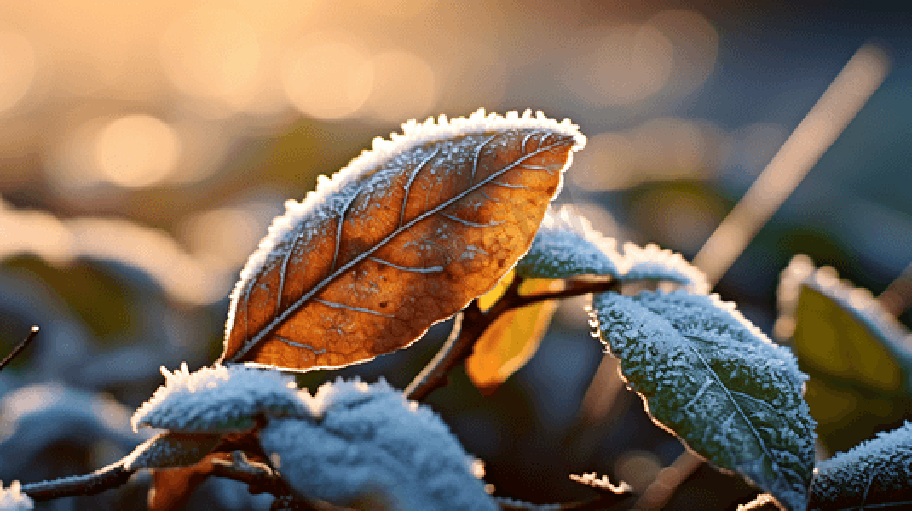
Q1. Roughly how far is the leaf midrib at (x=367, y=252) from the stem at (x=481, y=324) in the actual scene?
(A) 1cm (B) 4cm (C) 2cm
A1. C

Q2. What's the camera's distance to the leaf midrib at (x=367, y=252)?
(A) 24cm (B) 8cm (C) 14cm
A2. B

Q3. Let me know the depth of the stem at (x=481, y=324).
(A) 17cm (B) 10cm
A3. B

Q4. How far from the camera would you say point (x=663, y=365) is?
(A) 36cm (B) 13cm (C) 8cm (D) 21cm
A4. C

